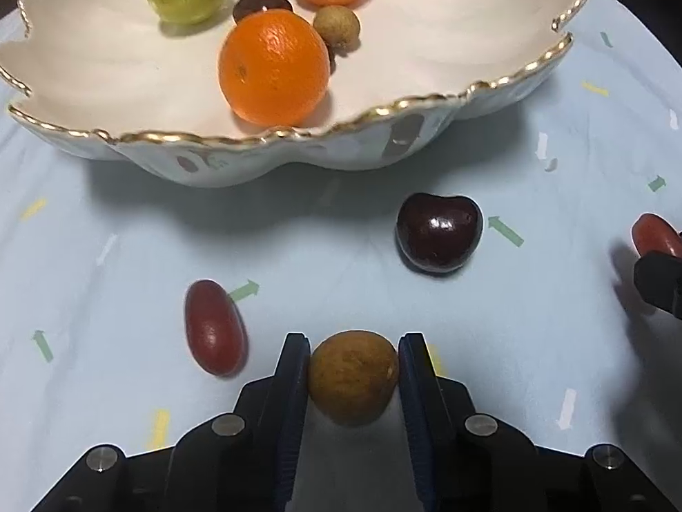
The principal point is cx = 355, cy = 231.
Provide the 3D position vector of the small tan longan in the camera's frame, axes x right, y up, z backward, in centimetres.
[-0.8, 10.1, -18.4]
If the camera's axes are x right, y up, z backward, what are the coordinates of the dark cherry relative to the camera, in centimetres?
[2.8, 0.2, -13.8]
